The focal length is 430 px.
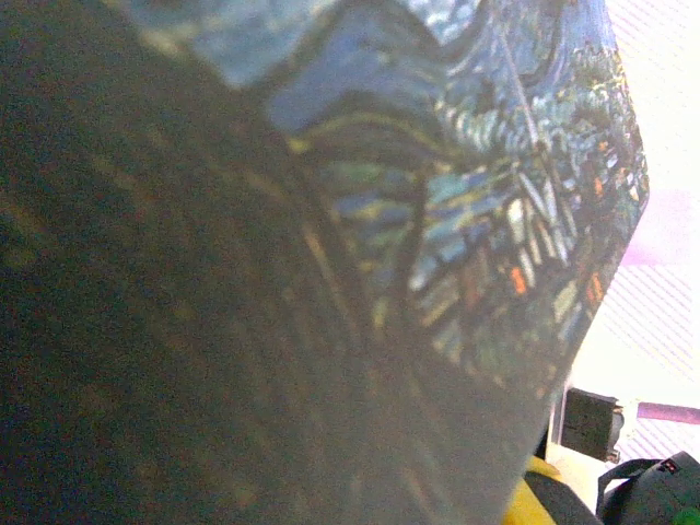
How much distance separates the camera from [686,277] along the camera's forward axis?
0.471 metres

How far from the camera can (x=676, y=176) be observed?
1.559 feet

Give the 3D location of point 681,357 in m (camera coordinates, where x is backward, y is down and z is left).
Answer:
(-0.471, 0.103, -0.375)

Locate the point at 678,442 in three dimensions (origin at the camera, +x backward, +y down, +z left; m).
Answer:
(-0.455, 0.191, -0.358)

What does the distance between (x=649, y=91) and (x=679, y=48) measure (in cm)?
5.2

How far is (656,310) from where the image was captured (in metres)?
0.480

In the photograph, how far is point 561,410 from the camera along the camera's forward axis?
162 millimetres

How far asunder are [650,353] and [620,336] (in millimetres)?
34

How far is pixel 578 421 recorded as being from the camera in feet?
0.528

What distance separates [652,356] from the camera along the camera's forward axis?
18.91 inches

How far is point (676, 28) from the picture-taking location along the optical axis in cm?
47.7

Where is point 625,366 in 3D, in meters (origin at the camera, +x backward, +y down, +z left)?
(-0.488, 0.118, -0.323)

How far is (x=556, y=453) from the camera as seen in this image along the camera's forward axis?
165 mm

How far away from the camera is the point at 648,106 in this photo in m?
0.485
